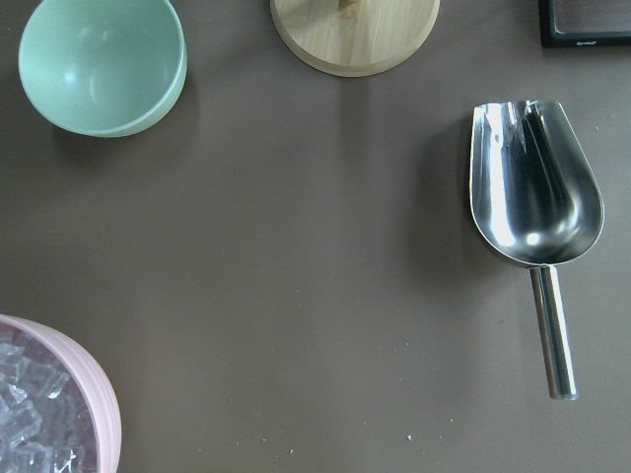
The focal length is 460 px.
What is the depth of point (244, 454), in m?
0.378
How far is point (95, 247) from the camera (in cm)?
40.2
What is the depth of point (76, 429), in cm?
33.6
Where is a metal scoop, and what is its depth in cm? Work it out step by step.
Position in the image: (535, 188)
Endpoints: (509, 259), (604, 220)
Apparent size = √((604 - 509)² + (259 - 220)²) = 103 px
True size ≈ 7.4 cm
Distance = focal length × true size / apparent size = 460 × 7.4 / 103 = 33.0 cm
